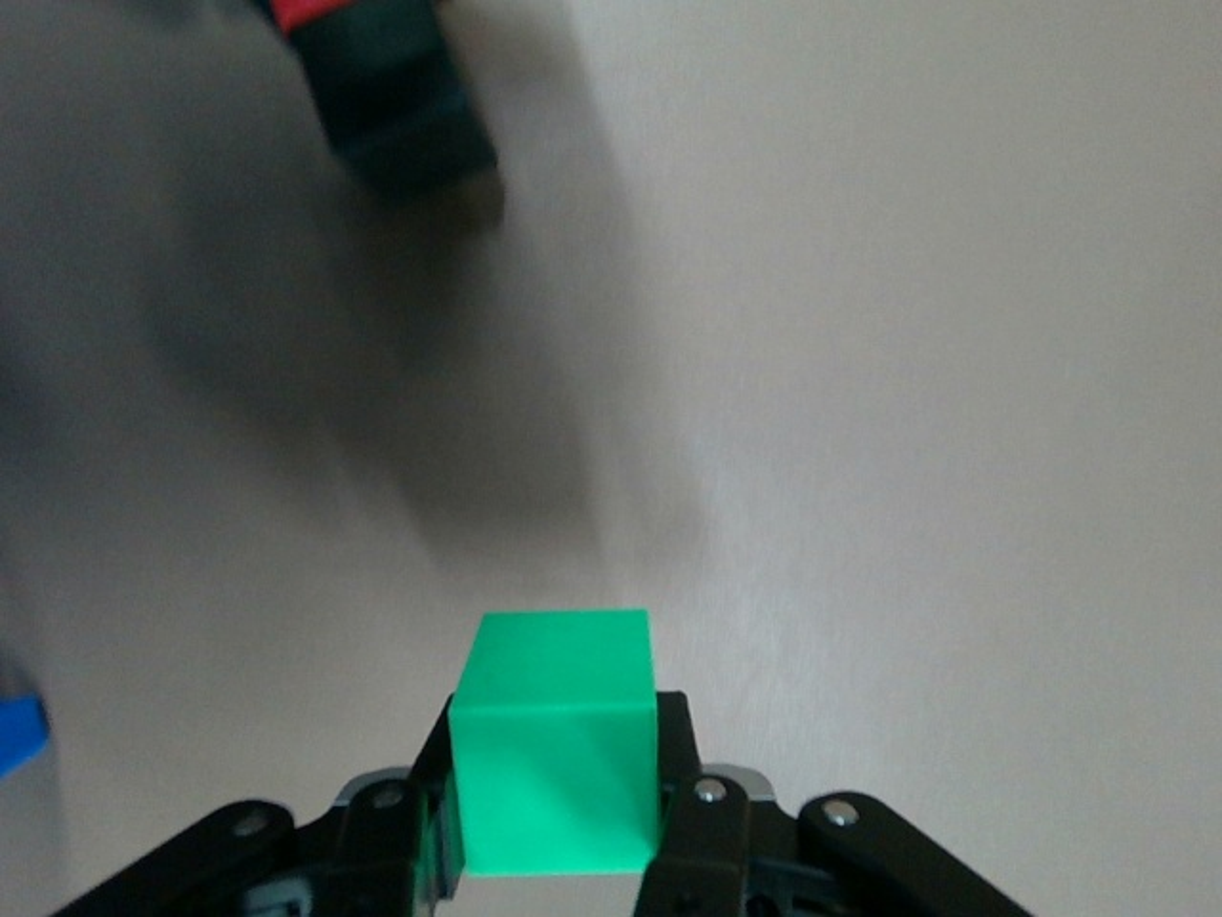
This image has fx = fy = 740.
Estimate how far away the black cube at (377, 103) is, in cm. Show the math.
Real size ≈ 3.4 cm
Edge pixels: (322, 127), (456, 70)
Apparent size = sqrt((456 - 322)^2 + (127 - 70)^2) = 146 px
Distance from the camera = focal length * real size / apparent size = 740 * 3.4 / 146 = 17.2 cm
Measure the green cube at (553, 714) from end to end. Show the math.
Real size ≈ 4.9 cm
Edge pixels: (551, 613), (557, 874)
Apparent size = sqrt((557 - 551)^2 + (874 - 613)^2) = 261 px
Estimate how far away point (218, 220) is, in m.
0.215
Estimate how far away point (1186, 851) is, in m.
0.234
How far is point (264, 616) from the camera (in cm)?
22.5
